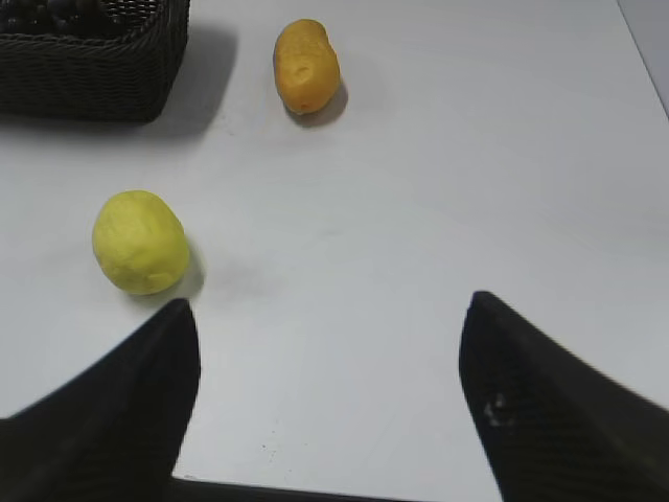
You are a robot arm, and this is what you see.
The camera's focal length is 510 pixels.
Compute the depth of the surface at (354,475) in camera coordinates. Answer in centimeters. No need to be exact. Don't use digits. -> Thirty-one centimetres
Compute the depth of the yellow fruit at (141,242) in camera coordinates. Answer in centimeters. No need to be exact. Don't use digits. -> Thirty-six centimetres
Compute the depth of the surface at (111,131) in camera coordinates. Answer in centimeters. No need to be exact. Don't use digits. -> Fifty-one centimetres
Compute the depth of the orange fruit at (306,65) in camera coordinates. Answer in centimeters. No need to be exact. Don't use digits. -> Forty-eight centimetres
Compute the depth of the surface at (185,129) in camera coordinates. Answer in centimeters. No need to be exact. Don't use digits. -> Fifty-one centimetres
